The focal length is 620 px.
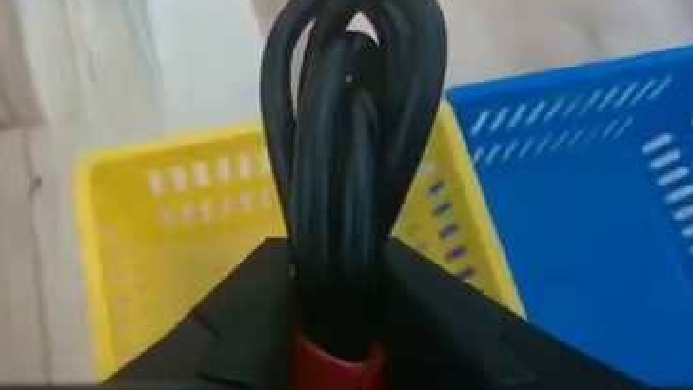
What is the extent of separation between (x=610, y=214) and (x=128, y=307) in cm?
18.5

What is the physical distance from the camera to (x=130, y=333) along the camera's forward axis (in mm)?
174

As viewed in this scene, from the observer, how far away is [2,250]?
0.209 metres

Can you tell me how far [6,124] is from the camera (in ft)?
0.733

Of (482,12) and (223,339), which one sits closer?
(223,339)

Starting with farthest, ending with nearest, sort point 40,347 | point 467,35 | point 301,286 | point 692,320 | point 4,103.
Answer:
1. point 467,35
2. point 692,320
3. point 4,103
4. point 40,347
5. point 301,286

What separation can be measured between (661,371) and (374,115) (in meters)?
0.197

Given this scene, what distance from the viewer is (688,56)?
0.220 m

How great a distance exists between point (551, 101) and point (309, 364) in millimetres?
160

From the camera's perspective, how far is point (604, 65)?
0.213 m

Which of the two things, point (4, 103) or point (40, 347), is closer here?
point (40, 347)

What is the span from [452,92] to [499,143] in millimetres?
45

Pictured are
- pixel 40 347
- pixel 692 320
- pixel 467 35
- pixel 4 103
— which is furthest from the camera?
pixel 467 35

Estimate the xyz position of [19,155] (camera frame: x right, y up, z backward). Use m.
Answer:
(-0.123, 0.015, -0.221)

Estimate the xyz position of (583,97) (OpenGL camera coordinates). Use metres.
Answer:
(0.081, 0.034, -0.224)

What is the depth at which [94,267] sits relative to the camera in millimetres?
160

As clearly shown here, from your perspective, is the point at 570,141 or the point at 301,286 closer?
the point at 301,286

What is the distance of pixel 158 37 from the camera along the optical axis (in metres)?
0.248

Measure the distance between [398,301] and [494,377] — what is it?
25 mm

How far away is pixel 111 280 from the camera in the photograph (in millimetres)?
168

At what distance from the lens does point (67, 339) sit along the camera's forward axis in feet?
0.673

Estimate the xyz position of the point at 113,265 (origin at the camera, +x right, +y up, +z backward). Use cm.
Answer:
(-6.7, -2.0, -17.4)

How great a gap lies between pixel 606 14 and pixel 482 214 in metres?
0.162
